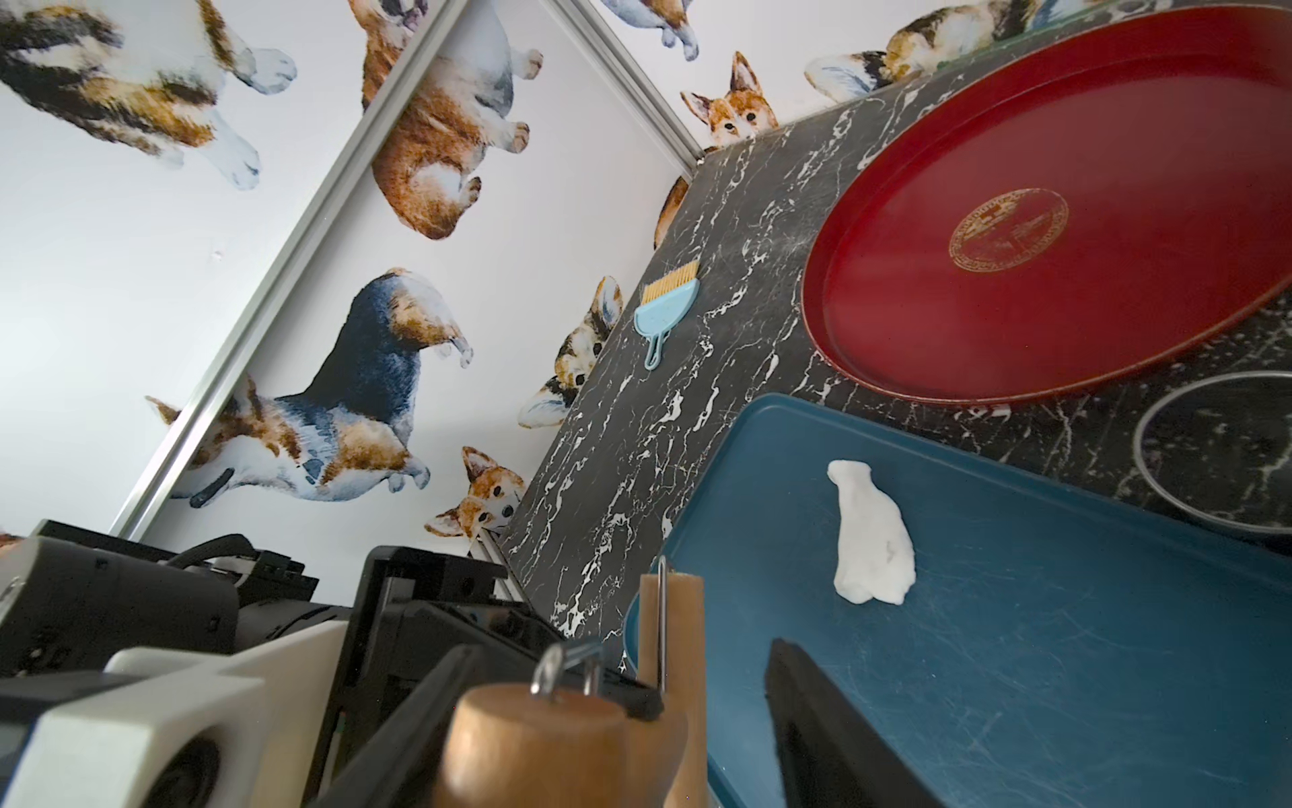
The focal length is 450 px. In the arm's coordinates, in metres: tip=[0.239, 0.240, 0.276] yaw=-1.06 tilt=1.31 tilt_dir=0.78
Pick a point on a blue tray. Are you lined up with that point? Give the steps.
Blue tray: at (1047, 666)
Going straight down, the gripper lands at: (979, 774)
Gap right in the image ≈ 0.048 m
Gap up in the image ≈ 0.038 m
Image right, in the arm's axes = (cos(yaw), sin(yaw)) = (cos(-1.06), sin(-1.06)) = (0.489, -0.872)
Image up, in the arm's axes = (-sin(yaw), cos(yaw)) = (0.872, 0.489)
Move = gap right × image right + gap up × image up = 0.048 × (0.489, -0.872) + 0.038 × (0.872, 0.489) = (0.057, -0.023) m
New position = tip + move = (0.239, 0.240) + (0.057, -0.023) = (0.296, 0.217) m
Distance to move = √(0.057² + (-0.023)²) = 0.061 m
Lined up (within 0.02 m)? 0.061 ≥ 0.02, so no
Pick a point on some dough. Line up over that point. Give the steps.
Dough: at (873, 536)
Going straight down, the gripper lands at: (979, 774)
Gap right in the image ≈ -0.006 m
Gap up in the image ≈ 0.119 m
Image right, in the arm's axes = (cos(yaw), sin(yaw)) = (cos(-1.06), sin(-1.06)) = (0.489, -0.872)
Image up, in the arm's axes = (-sin(yaw), cos(yaw)) = (0.872, 0.489)
Move = gap right × image right + gap up × image up = -0.006 × (0.489, -0.872) + 0.119 × (0.872, 0.489) = (0.101, 0.063) m
New position = tip + move = (0.239, 0.240) + (0.101, 0.063) = (0.340, 0.303) m
Distance to move = √(0.101² + 0.063²) = 0.119 m
Lined up already (within 0.02 m)? 0.119 ≥ 0.02, so no
